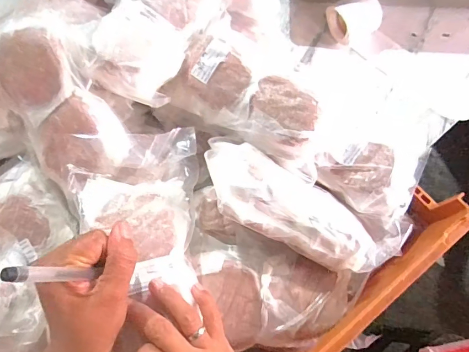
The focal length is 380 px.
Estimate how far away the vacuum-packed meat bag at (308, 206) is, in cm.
39.1
